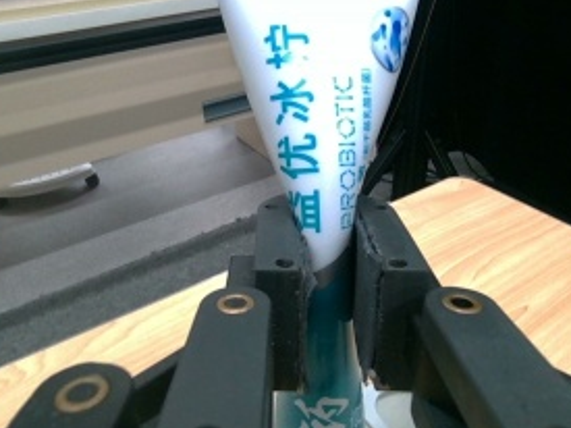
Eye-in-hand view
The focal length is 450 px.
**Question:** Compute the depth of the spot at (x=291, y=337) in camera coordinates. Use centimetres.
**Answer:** about 8.0 centimetres

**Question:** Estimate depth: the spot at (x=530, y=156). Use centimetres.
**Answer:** about 125.7 centimetres

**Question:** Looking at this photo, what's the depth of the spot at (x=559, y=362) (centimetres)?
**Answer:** about 32.6 centimetres

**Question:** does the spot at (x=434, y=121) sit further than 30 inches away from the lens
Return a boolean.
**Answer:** true

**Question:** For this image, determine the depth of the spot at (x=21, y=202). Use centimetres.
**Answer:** about 172.4 centimetres

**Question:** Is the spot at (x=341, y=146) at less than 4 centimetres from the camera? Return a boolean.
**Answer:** false

